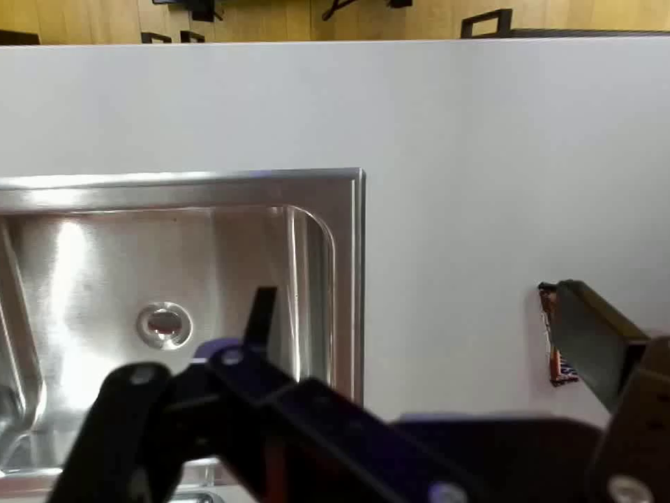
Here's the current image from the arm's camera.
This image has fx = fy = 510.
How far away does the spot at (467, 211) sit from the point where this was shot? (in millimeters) 506 mm or so.
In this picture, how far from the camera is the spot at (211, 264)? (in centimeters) 61.7 cm, roughly.
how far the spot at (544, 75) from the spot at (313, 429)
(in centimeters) 47.3 cm or so.
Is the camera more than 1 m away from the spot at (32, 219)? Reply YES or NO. NO
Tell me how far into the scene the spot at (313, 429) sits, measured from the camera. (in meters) Looks like 0.084 m.
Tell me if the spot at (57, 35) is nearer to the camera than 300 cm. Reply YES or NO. YES
